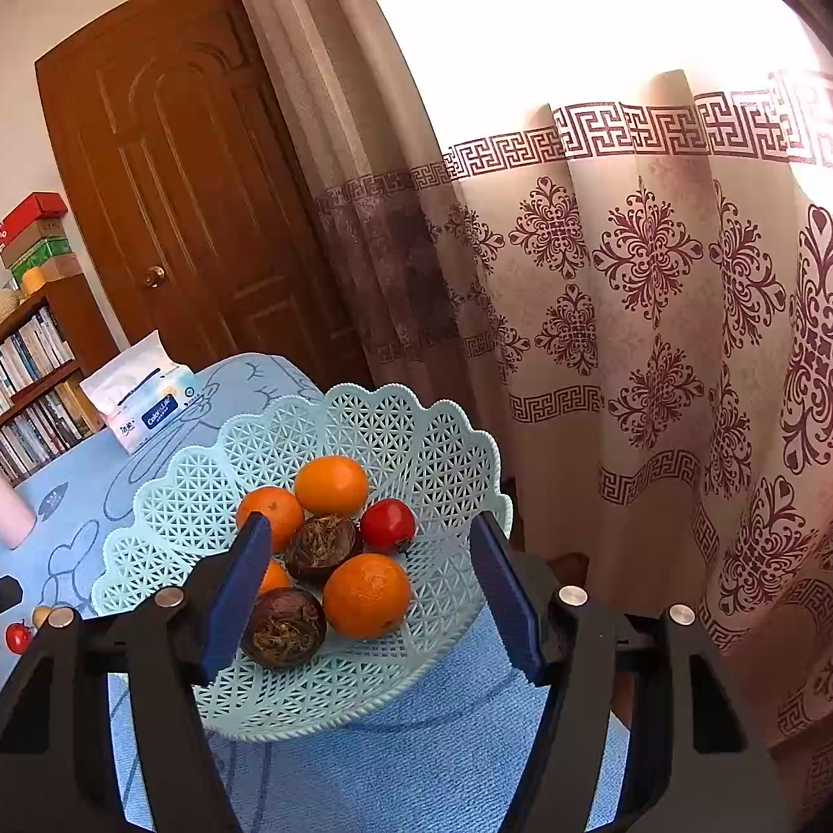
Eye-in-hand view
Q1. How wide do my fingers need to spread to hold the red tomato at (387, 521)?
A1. about 2.8 centimeters

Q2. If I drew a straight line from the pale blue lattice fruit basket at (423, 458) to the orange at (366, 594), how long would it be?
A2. about 9.4 centimeters

